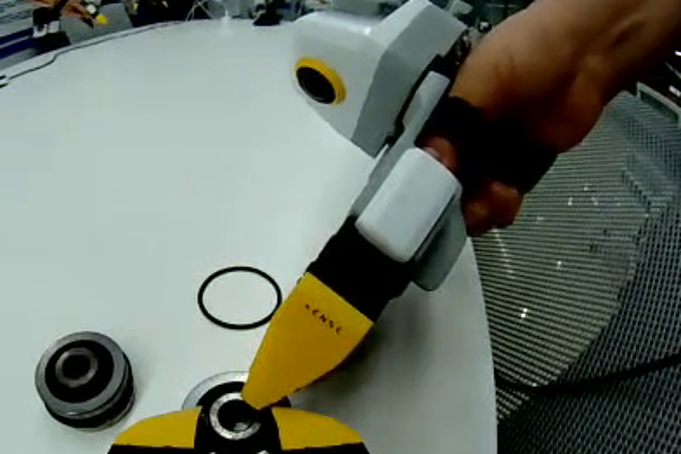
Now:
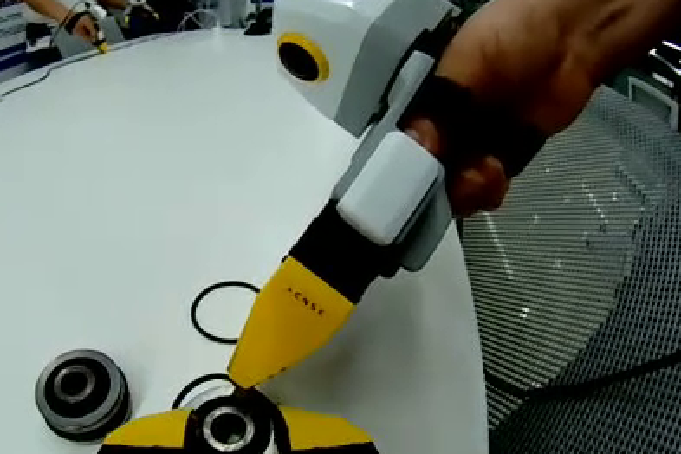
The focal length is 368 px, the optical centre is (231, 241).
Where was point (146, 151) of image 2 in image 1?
[154, 135]
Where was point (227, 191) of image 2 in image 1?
[236, 176]
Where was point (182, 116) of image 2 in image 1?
[191, 102]
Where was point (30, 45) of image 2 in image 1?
[37, 31]
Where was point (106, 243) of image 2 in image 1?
[112, 225]
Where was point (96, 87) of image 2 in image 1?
[103, 72]
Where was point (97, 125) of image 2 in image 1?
[104, 109]
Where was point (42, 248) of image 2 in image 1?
[46, 229]
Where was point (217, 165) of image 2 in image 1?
[226, 150]
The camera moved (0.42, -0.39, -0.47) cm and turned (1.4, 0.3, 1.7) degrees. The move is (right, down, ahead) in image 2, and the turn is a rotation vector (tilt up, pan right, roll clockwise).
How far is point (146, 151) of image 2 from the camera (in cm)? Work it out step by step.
Same point in image 1: (154, 135)
Lens distortion: small
Corrected for the turn = (154, 135) rotated by (-1.4, -0.3, -1.7) degrees = (150, 147)
Shift in x = 150 - 146 = 4 px, too small to triangulate
Depth by eye: about 37.5 cm
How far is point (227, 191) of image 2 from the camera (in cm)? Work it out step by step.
Same point in image 1: (236, 176)
Lens distortion: small
Corrected for the turn = (236, 176) rotated by (-1.4, -0.3, -1.7) degrees = (232, 185)
Shift in y = 185 - 191 = -6 px, too small to triangulate
Depth by eye: about 29.8 cm
